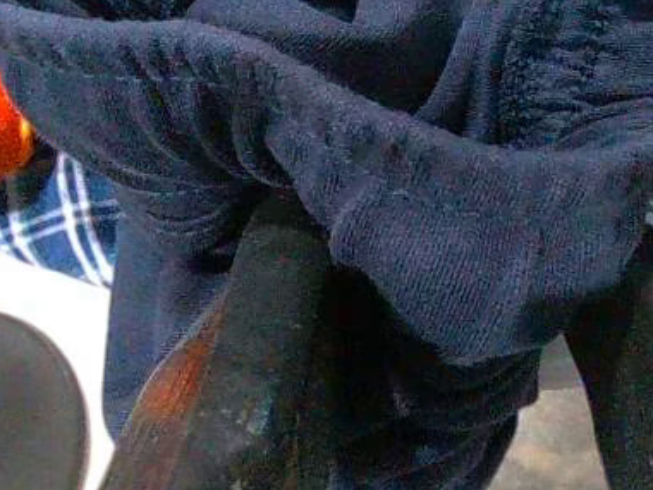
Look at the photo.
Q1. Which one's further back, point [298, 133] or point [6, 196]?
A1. point [6, 196]

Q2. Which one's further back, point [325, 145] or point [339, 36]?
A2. point [339, 36]

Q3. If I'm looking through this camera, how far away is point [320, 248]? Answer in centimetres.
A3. 7.5 cm

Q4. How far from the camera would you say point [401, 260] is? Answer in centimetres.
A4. 6.8 cm

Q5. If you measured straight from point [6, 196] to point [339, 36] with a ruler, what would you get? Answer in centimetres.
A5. 11.4 cm

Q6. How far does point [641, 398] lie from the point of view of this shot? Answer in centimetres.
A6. 6.7 cm

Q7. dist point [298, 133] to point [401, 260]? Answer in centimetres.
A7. 1.6 cm

